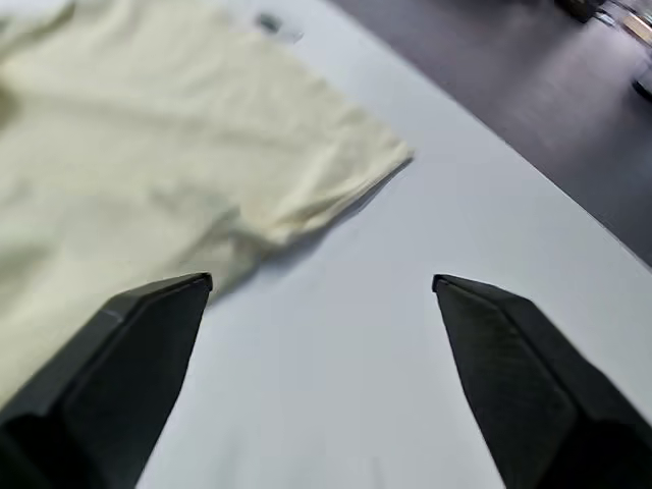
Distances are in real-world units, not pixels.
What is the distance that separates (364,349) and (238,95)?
0.260 metres

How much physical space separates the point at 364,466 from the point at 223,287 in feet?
0.431

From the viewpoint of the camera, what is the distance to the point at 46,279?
0.544 feet

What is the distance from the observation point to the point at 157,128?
0.242 m

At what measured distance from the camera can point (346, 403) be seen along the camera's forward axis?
0.186 m

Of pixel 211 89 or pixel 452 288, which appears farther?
pixel 211 89

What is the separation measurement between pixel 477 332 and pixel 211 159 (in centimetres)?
23.4

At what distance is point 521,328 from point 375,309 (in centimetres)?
16.6

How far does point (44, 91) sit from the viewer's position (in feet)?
0.738

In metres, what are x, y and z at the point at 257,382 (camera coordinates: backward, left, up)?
(-0.174, 0.038, -0.068)

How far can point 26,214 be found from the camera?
0.580ft

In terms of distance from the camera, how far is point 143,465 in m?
0.068

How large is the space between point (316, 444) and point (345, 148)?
258mm

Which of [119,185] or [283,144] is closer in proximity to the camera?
[119,185]

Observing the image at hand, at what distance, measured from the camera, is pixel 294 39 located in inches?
15.02

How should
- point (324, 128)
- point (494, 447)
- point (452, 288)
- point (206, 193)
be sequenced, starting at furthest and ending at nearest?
point (324, 128) > point (206, 193) > point (452, 288) > point (494, 447)

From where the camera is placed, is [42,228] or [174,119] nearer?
[42,228]

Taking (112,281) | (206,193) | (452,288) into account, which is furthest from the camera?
(206,193)

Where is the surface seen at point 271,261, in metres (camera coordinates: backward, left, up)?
(-0.216, 0.038, 0.001)

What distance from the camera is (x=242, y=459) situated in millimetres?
154

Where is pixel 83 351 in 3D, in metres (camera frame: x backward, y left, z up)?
(-0.057, 0.044, -0.016)

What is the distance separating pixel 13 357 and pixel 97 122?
0.168 meters

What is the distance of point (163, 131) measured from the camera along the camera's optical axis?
243 millimetres
